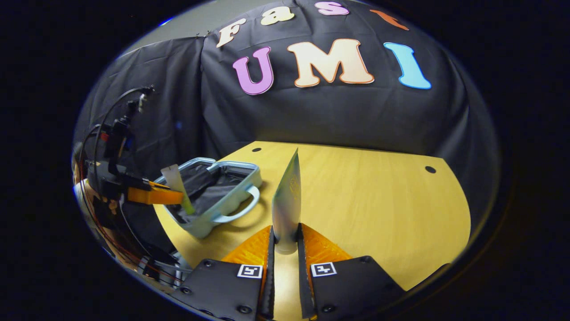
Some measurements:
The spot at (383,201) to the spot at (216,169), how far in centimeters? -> About 59.0 centimetres.
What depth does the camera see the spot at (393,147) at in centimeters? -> The depth is 52.1 centimetres.
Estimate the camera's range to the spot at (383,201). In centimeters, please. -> It's roughly 31.5 centimetres from the lens.
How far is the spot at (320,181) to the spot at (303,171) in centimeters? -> 8.7 centimetres
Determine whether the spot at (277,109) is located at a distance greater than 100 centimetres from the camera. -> No
